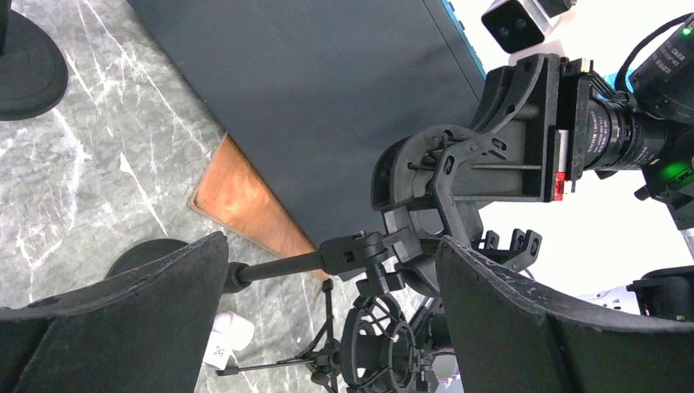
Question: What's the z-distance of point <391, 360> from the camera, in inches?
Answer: 9.8 in

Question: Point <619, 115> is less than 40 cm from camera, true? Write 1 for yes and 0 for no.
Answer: 1

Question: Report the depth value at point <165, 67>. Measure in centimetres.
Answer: 43.3 cm

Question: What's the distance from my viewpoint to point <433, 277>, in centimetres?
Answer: 19.0 cm

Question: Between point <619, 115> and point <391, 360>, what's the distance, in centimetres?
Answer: 24.3 cm

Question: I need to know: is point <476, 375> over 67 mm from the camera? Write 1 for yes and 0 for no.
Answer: 1

